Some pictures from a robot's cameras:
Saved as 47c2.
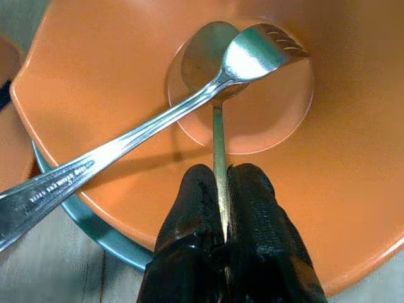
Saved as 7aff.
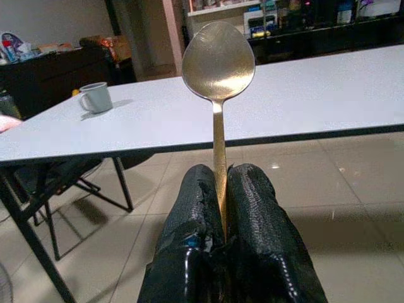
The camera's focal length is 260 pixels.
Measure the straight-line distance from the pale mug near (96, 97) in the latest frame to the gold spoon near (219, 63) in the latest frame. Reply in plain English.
Between the pale mug near (96, 97) in the latest frame and the gold spoon near (219, 63) in the latest frame, the distance is 70.3 cm.
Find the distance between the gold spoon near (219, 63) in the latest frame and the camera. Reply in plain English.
The picture puts the gold spoon near (219, 63) in the latest frame at a depth of 13.8 cm.
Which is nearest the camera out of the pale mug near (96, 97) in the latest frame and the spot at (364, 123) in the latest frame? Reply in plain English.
Comparing how far the pale mug near (96, 97) in the latest frame and the spot at (364, 123) in the latest frame are from the camera, the nearer is the spot at (364, 123) in the latest frame.
